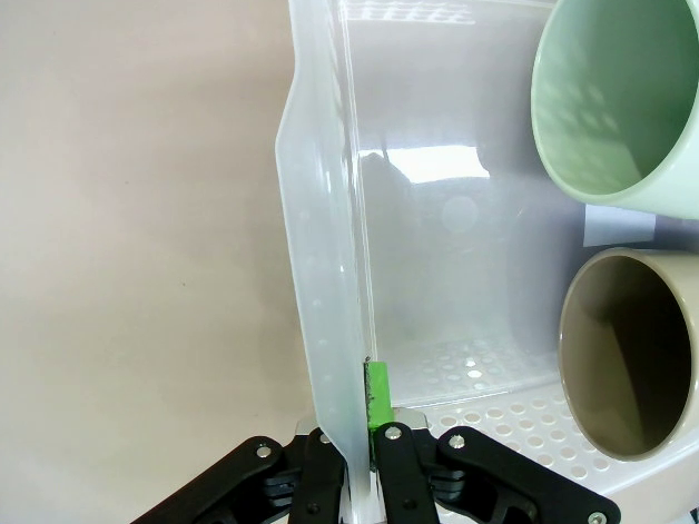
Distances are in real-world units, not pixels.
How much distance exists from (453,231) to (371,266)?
0.132ft

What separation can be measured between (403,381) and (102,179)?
0.172 meters

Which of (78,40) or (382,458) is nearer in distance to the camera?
(382,458)

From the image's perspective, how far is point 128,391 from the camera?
182 mm

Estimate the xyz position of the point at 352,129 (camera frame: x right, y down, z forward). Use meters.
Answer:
(0.001, -0.054, 0.159)

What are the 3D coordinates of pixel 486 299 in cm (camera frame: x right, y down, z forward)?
(6.7, 1.8, 18.9)

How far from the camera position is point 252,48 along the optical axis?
142 mm

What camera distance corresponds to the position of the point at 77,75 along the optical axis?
0.440 ft

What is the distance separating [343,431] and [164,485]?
7.12 inches

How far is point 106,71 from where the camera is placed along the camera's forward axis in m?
0.136

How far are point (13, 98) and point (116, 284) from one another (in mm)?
107

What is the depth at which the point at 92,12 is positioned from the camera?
0.412 feet

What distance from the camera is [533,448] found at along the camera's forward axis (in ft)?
0.557

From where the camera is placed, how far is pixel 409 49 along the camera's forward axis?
152 millimetres

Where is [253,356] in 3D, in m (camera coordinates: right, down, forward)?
(-0.045, 0.044, 0.182)

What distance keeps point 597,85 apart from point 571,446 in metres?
0.175

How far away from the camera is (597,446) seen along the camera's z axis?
15.0cm

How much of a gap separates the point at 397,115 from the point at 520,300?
109 millimetres

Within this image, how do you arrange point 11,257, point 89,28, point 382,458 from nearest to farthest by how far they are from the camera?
point 382,458
point 89,28
point 11,257

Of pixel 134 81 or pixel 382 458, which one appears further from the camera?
pixel 134 81

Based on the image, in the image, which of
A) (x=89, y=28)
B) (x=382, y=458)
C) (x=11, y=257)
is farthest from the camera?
(x=11, y=257)

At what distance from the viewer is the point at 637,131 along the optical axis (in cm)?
15.0

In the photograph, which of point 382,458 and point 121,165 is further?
point 121,165
